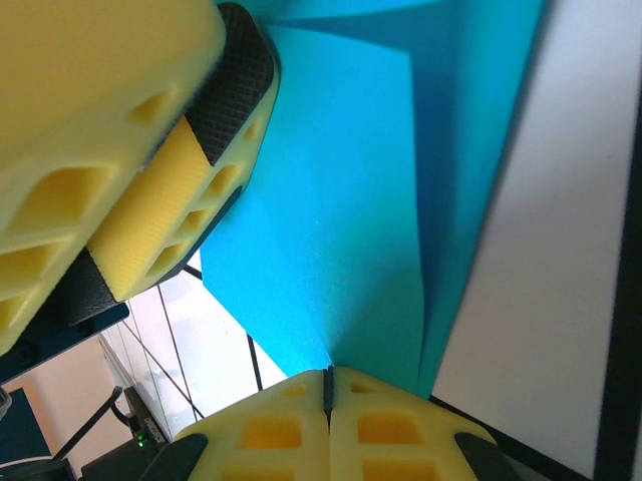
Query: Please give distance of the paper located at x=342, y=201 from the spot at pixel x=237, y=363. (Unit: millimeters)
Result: I get 99mm.
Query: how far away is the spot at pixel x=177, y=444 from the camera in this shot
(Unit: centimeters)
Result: Its depth is about 6.2cm.
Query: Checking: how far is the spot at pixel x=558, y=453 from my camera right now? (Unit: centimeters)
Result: Its depth is about 5.6cm.
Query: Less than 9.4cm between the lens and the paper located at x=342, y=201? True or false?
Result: True
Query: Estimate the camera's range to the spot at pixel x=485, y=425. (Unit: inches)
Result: 2.6in, roughly.
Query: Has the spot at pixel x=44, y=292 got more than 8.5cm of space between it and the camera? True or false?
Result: False
